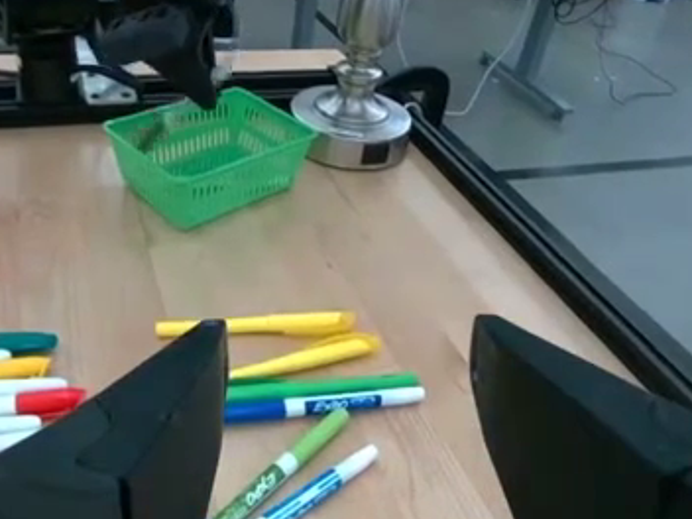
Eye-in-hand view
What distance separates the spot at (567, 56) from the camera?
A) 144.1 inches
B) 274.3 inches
A) 144.1 inches
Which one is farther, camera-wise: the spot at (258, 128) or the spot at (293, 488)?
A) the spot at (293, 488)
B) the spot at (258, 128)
B) the spot at (258, 128)
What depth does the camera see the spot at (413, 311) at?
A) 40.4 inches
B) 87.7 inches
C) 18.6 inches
C) 18.6 inches
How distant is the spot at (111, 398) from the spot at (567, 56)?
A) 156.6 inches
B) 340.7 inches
A) 156.6 inches
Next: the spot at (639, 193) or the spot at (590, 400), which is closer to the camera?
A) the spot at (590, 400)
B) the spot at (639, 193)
A) the spot at (590, 400)
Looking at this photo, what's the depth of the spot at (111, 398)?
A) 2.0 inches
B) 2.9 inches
B) 2.9 inches
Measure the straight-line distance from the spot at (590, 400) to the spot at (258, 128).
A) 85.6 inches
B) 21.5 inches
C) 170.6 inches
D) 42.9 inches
B) 21.5 inches
